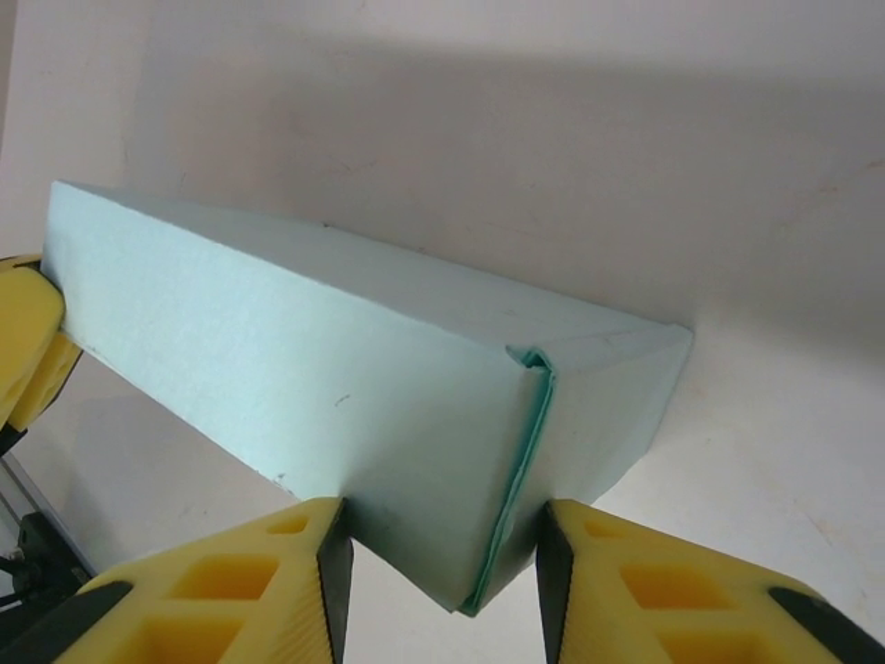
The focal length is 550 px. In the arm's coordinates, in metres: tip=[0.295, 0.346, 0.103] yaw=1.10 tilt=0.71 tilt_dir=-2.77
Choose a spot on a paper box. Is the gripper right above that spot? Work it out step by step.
Paper box: at (444, 394)
Going straight down, the gripper lands at: (447, 526)
Offset right in the image ≈ 0.006 m
Offset up in the image ≈ 0.024 m
Image right, in the arm's axes = (cos(yaw), sin(yaw)) = (cos(1.10), sin(1.10)) = (0.454, 0.891)
Image up, in the arm's axes = (-sin(yaw), cos(yaw)) = (-0.891, 0.454)
Move = offset right × image right + offset up × image up = 0.006 × (0.454, 0.891) + 0.024 × (-0.891, 0.454) = (-0.019, 0.016) m
New position = tip + move = (0.295, 0.346) + (-0.019, 0.016) = (0.276, 0.362) m
Length of the move = √((-0.019)² + 0.016²) = 0.025 m
Lined up (within 0.02 m)? 0.025 ≥ 0.02, so no
